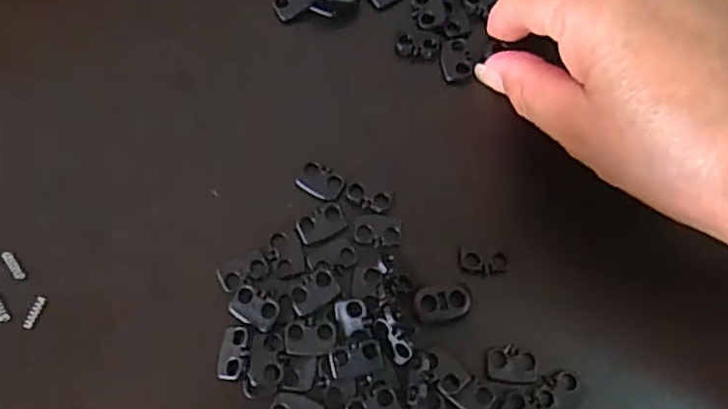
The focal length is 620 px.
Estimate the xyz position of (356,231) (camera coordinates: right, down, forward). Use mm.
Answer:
(-3, 10, 230)

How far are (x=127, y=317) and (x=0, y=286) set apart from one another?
46mm

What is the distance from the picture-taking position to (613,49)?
0.173 metres

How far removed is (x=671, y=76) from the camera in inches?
6.53

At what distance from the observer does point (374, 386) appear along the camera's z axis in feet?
0.691

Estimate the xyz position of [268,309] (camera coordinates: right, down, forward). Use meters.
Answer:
(-0.033, 0.037, 0.215)

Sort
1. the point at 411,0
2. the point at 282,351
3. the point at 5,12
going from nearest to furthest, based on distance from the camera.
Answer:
the point at 282,351
the point at 411,0
the point at 5,12

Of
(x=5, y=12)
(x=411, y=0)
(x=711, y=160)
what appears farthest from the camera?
(x=5, y=12)

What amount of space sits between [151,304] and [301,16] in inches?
5.14

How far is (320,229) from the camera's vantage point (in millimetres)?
229

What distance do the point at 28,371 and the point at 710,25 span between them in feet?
0.781

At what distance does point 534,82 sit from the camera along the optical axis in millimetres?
215

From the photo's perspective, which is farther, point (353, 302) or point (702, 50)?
point (353, 302)

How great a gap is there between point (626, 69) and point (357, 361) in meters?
0.124

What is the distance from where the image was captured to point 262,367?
21.0cm

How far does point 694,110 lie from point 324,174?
125 mm

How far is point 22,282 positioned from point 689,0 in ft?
0.769

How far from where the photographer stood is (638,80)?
0.170 metres

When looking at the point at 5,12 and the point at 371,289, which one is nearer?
the point at 371,289

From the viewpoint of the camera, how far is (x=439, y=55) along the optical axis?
9.92 inches

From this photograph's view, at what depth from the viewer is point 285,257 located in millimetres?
226

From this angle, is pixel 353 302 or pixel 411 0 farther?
pixel 411 0

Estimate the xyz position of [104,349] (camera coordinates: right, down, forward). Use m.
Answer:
(-0.091, 0.051, 0.219)
